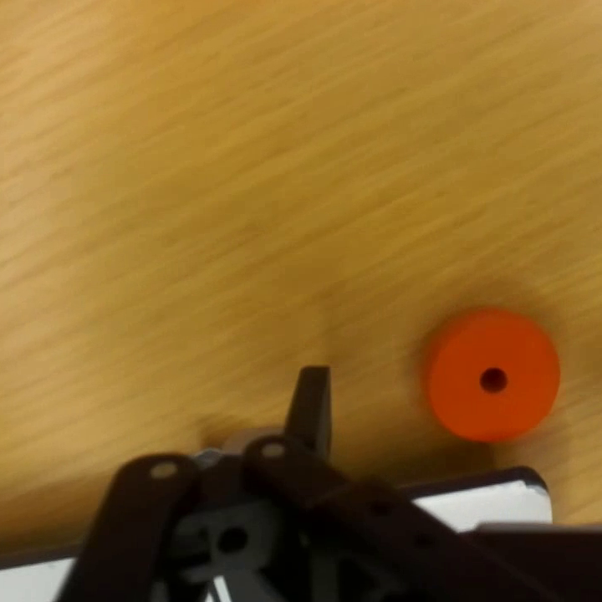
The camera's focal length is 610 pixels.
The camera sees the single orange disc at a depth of 16.5 cm.
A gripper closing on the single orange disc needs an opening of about 3.8 cm.
